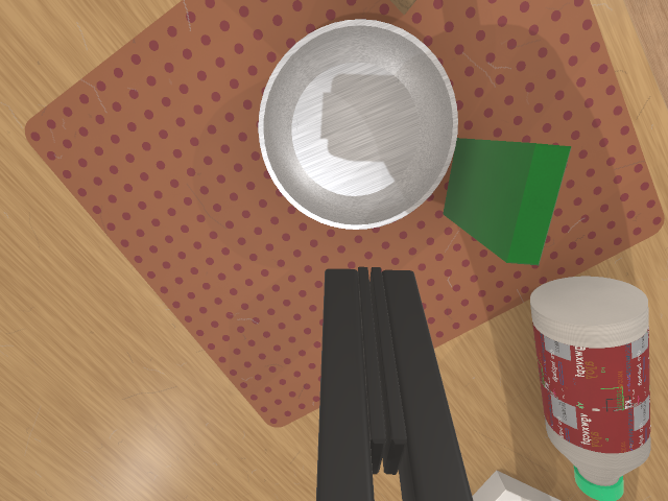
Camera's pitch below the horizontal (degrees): 72
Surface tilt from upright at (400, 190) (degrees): 41
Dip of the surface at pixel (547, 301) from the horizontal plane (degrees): 90
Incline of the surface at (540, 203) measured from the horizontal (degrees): 0
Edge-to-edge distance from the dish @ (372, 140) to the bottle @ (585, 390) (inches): 4.0
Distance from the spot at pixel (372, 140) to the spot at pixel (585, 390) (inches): 7.8
